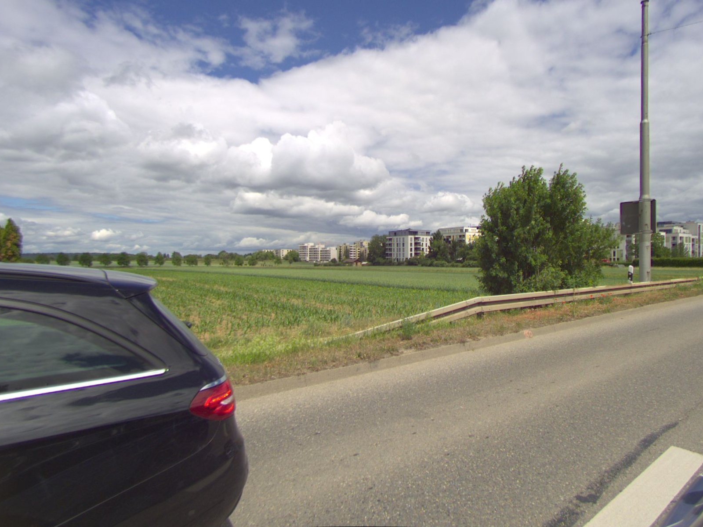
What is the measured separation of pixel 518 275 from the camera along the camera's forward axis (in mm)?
11091

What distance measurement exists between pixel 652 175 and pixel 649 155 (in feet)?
2.39

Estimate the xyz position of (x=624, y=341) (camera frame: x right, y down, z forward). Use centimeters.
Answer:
(483, 133, 759)

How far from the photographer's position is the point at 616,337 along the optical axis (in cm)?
800

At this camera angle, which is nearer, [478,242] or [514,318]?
[514,318]

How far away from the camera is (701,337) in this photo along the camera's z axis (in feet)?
26.3

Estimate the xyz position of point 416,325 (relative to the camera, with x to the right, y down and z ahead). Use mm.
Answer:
(1060, 976, 7081)

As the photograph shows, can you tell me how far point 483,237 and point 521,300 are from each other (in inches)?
74.3

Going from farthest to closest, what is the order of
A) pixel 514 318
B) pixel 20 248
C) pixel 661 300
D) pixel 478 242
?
pixel 20 248, pixel 661 300, pixel 478 242, pixel 514 318

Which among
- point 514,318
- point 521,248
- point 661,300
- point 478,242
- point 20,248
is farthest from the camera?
point 20,248

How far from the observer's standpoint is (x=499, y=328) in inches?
302

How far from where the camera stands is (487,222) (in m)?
10.9

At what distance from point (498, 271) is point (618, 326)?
274 centimetres

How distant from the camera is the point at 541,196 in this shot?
33.9 feet

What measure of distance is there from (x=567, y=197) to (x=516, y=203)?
5.39 feet

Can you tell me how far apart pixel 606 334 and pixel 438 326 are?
3522 mm

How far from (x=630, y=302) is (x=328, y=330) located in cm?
905

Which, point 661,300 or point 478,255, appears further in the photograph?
point 661,300

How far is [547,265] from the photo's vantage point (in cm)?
1086

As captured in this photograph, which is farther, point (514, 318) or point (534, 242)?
point (534, 242)

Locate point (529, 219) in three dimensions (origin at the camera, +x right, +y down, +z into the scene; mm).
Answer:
(4242, -1009, 10230)

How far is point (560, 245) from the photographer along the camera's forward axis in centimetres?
1222

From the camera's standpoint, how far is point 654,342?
24.8ft
